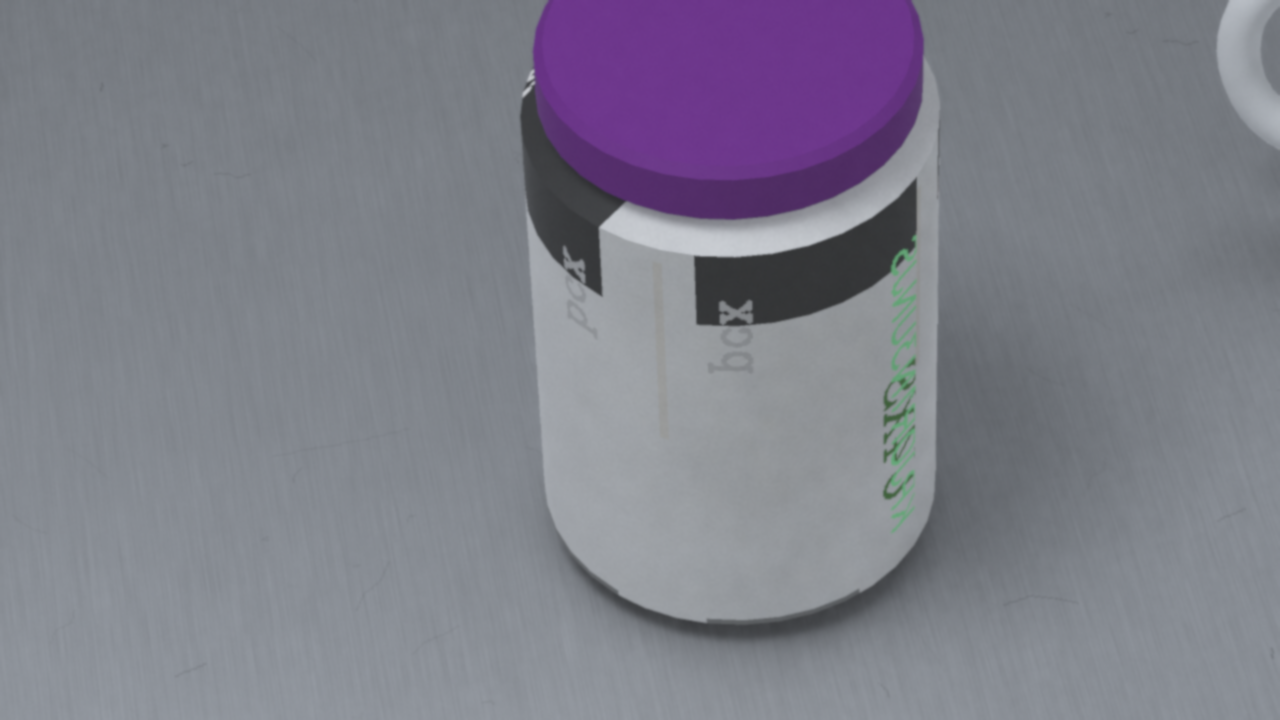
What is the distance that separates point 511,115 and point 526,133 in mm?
180

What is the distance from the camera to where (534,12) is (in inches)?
49.55

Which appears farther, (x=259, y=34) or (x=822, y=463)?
(x=259, y=34)

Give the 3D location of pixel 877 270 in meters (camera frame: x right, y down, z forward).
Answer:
(0.049, -0.018, 1.047)

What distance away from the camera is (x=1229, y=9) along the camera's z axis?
115.9 cm

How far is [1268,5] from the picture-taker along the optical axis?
1.15 metres

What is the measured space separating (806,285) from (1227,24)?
17.0 cm

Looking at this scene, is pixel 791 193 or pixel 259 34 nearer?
pixel 791 193

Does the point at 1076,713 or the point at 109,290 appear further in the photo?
the point at 109,290

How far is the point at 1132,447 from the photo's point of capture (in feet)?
3.77

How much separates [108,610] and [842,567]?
0.16m

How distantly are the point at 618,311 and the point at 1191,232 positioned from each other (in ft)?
0.66

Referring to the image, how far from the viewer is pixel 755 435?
41.95 inches

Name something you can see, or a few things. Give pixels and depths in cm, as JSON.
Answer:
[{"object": "jar", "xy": [734, 295], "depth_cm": 103.6}]

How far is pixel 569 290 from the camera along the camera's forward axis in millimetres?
1058

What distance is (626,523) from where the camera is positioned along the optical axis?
1.10 metres

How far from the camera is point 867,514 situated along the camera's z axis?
3.600ft

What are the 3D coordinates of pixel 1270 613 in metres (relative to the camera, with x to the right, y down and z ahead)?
(0.138, 0.055, 1.113)
